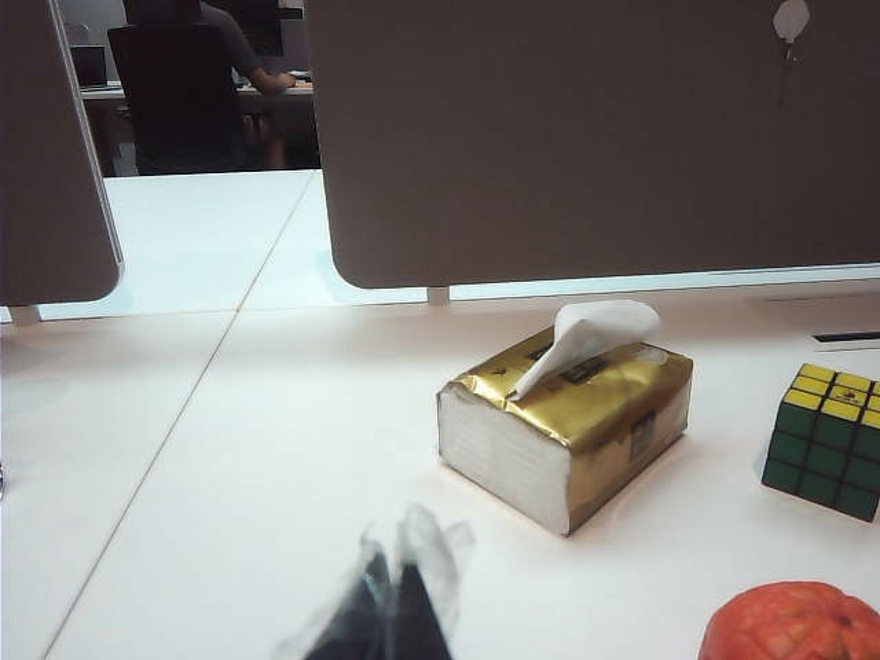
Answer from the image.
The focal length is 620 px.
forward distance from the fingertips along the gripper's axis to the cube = 20.6 cm
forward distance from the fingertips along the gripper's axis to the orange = 6.8 cm
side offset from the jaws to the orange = Right: 12.0 cm
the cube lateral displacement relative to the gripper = Right: 21.1 cm
